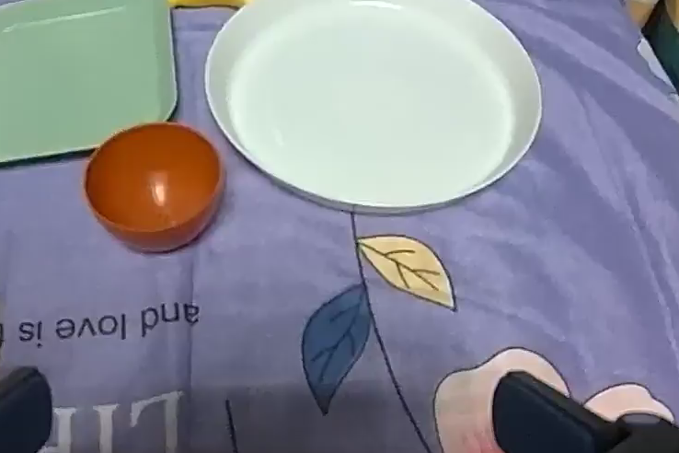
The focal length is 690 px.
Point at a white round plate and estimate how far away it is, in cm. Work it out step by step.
Location: (369, 90)
Edges: (205, 76), (541, 106)
Size in the image = √((541 − 205)² + (106 − 76)²) = 337 px
Physical size ≈ 19.2 cm
Depth = focal length × physical size ÷ size in the image = 690 × 19.2 ÷ 337 = 39.3 cm
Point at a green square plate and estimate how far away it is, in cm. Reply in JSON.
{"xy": [51, 74], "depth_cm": 40.0}
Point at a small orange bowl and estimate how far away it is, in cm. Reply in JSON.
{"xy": [154, 181], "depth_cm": 33.6}
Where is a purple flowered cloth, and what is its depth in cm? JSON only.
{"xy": [277, 389], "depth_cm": 28.2}
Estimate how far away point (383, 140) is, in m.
0.366
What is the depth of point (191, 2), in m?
0.431
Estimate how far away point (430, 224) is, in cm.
33.2
